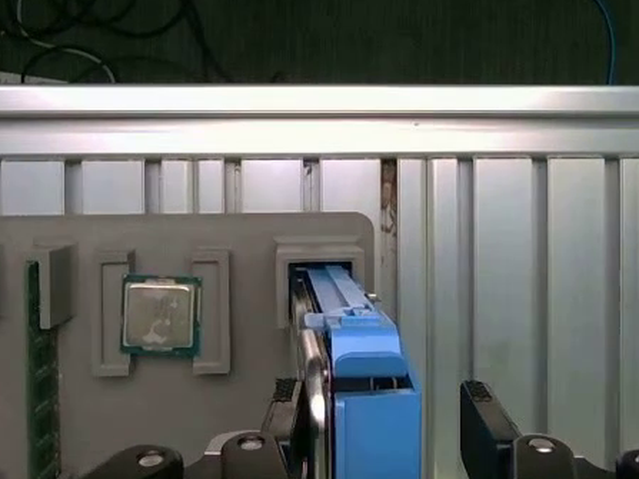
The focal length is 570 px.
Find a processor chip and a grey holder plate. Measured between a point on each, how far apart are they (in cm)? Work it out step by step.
Processor chip: pixel (162, 310), depth ≈ 26.5 cm
Grey holder plate: pixel (242, 240), depth ≈ 27.8 cm
Offset across the image ≈ 4.7 cm
Depth offset = 27.8 - 26.5 = 1.3 cm
Total distance = √(offset across the image² + depth offset²) = √(4.7² + 1.3²) = 4.9 cm
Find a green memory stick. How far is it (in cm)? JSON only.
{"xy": [33, 363], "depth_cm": 25.0}
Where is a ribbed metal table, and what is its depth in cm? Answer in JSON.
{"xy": [599, 262], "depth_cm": 30.0}
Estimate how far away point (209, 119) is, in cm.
28.9
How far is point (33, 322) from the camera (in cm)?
25.1
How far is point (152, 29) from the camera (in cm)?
111.4
